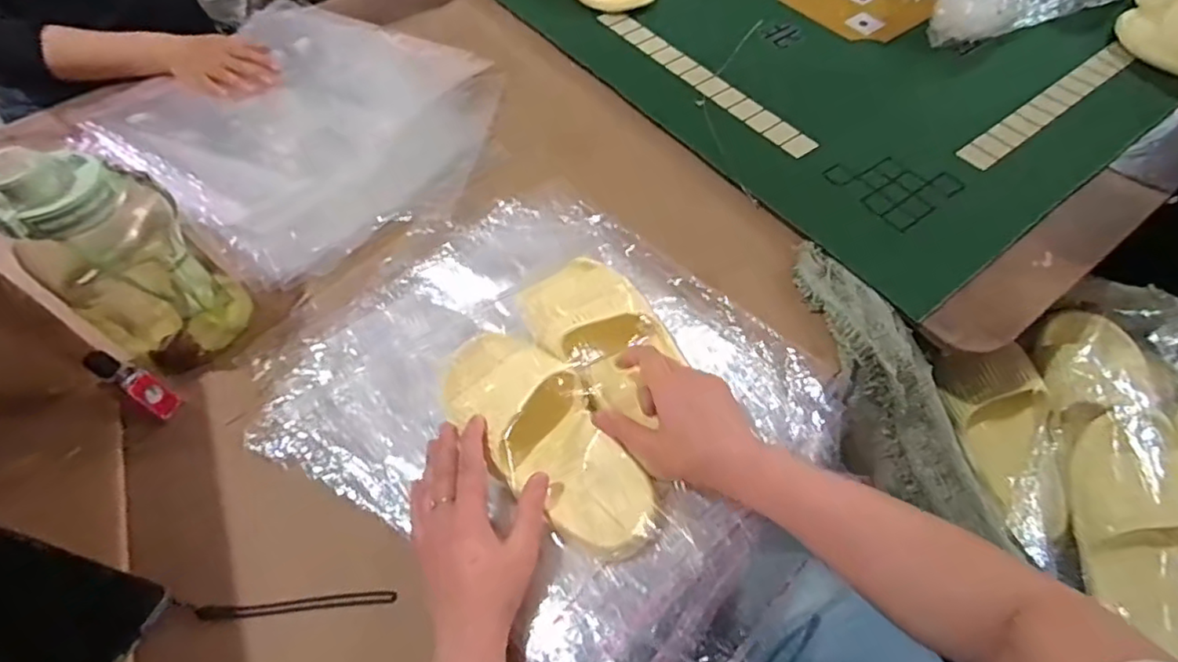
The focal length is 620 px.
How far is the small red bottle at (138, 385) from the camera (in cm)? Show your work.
Edge pixels: (89, 352), (175, 414)
Real size ~ 9.0 cm
Size in the image = sqrt((175 - 89)**2 + (414 - 352)**2) = 106 px
Distance = focal length * real size / size in the image = 620 * 9.0 / 106 = 52.6 cm
